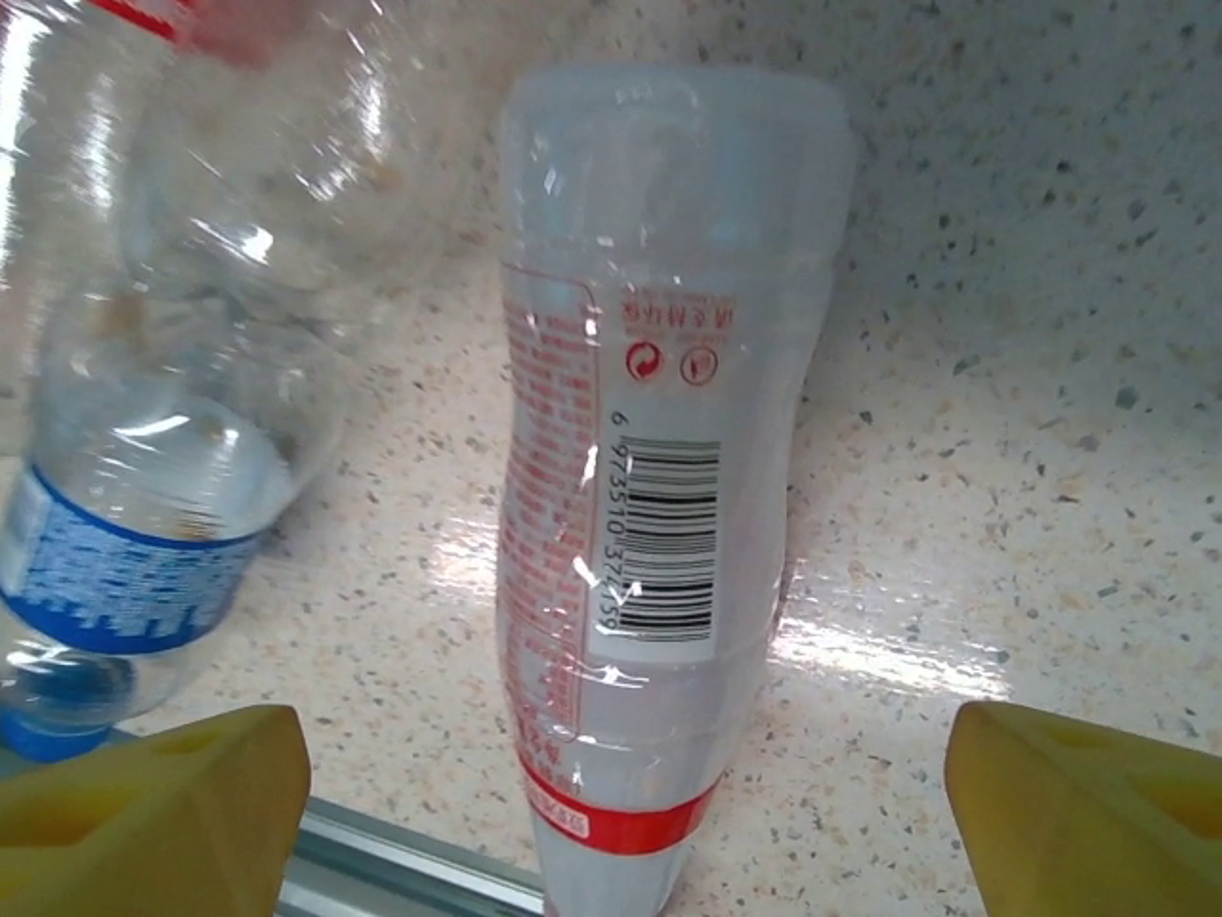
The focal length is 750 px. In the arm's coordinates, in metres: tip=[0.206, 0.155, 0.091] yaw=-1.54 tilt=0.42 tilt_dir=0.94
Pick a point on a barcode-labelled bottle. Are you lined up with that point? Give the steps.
Barcode-labelled bottle: pixel (640, 497)
Spot straight below the gripper: (691, 635)
Gap right in the image ≈ -0.007 m
Gap up in the image ≈ 0.024 m
Image right, in the arm's axes = (cos(yaw), sin(yaw)) = (cos(-1.54), sin(-1.54)) = (0.031, -1.000)
Image up, in the arm's axes = (-sin(yaw), cos(yaw)) = (1.000, 0.031)
Move = gap right × image right + gap up × image up = -0.007 × (0.031, -1.000) + 0.024 × (1.000, 0.031) = (0.024, 0.008) m
New position = tip + move = (0.206, 0.155) + (0.024, 0.008) = (0.230, 0.163) m
Length of the move = √(0.024² + 0.008²) = 0.025 m
Lined up (within 0.02 m)? 0.025 ≥ 0.02, so no
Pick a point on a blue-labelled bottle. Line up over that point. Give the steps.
Blue-labelled bottle: pixel (134, 516)
Spot straight below the gripper: (691, 635)
Gap right in the image ≈ -0.124 m
Gap up in the image ≈ 0.011 m
Image right, in the arm's axes = (cos(yaw), sin(yaw)) = (cos(-1.54), sin(-1.54)) = (0.031, -1.000)
Image up, in the arm's axes = (-sin(yaw), cos(yaw)) = (1.000, 0.031)
Move = gap right × image right + gap up × image up = -0.124 × (0.031, -1.000) + 0.011 × (1.000, 0.031) = (0.007, 0.124) m
New position = tip + move = (0.206, 0.155) + (0.007, 0.124) = (0.213, 0.279) m
Length of the move = √(0.007² + 0.124²) = 0.124 m
Already lined up (within 0.02 m)? 0.124 ≥ 0.02, so no
